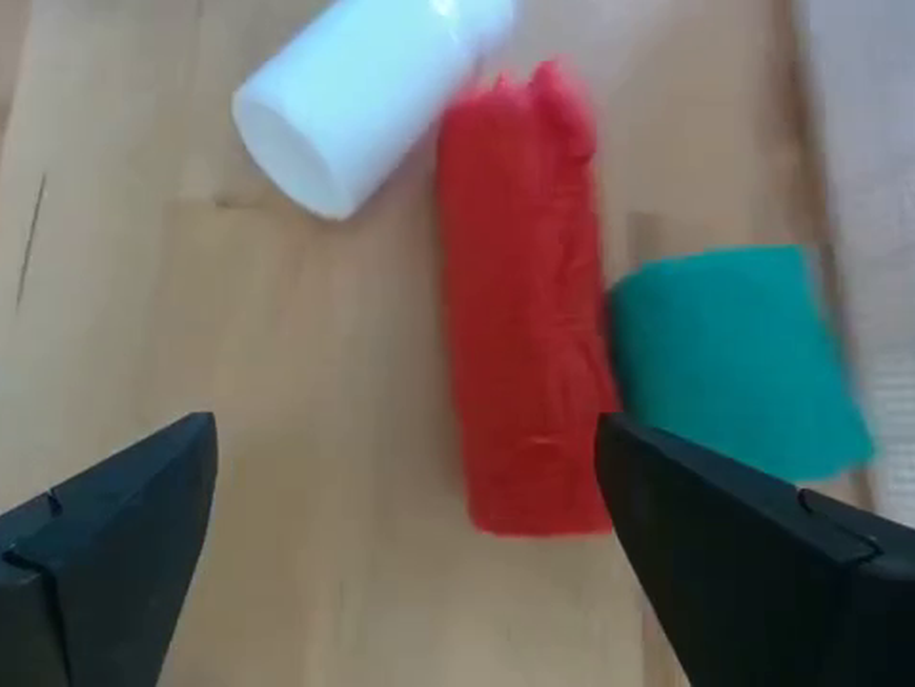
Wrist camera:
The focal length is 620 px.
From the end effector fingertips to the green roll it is 0.076 m.
